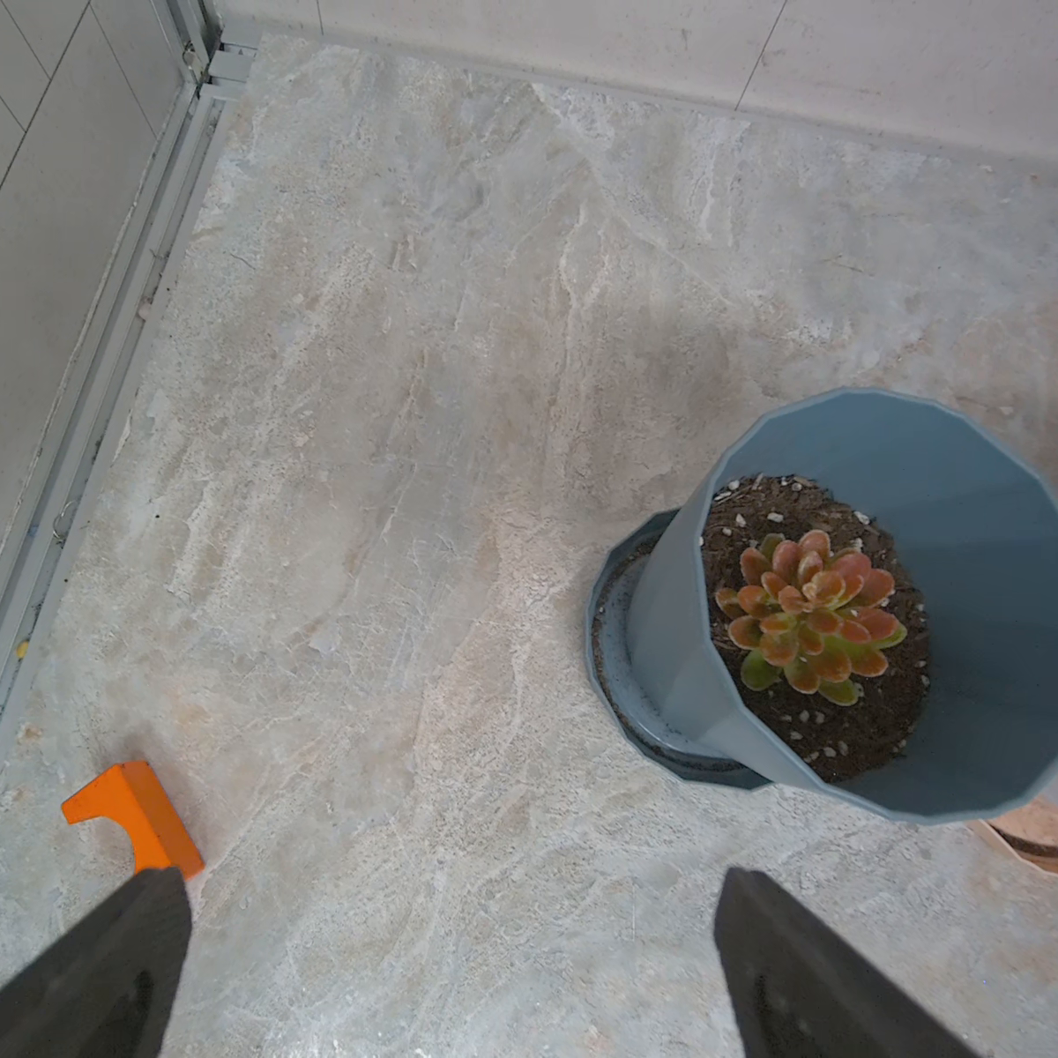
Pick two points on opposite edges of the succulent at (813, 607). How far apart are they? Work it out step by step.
Real size ≈ 6.0 cm
Edge pixels: (770, 685), (847, 547)
Apparent size = √((847 - 770)² + (685 - 547)²) = 158 px
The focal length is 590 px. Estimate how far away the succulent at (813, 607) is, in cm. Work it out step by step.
Distance from the camera = focal length × real size / apparent size = 590 × 6.0 / 158 = 22.4 cm
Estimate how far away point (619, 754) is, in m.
0.30
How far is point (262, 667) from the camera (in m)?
0.31
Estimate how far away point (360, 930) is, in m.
0.28
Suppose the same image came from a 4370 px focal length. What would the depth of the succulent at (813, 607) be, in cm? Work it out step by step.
Distance from the camera = focal length × real size / apparent size = 4370 × 6.0 / 158 = 165.9 cm
